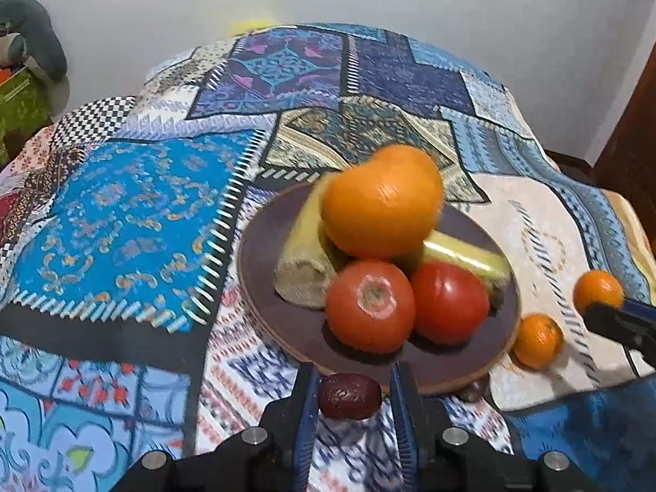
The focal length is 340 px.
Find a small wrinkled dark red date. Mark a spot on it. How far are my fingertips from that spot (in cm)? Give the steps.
Where the fingertips would meet: at (356, 374), depth ≈ 13.1 cm
Small wrinkled dark red date: at (345, 396), depth ≈ 12.2 cm
Ahead = object depth - fingertip depth = 12.2 - 13.1 = -0.9 cm
Right of the fingertips ≈ -0.4 cm
Down from the fingertips ≈ 0.7 cm
Straight-line distance = sqrt(ahead^2 + right^2 + down^2) = sqrt((-0.9)^2 + (-0.4)^2 + 0.7^2) = 1.2 cm
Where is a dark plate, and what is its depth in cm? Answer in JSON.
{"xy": [299, 330], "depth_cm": 17.8}
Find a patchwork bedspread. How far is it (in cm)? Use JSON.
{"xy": [110, 339], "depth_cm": 15.6}
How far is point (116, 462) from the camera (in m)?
0.114
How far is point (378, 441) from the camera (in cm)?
14.9
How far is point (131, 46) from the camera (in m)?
0.849
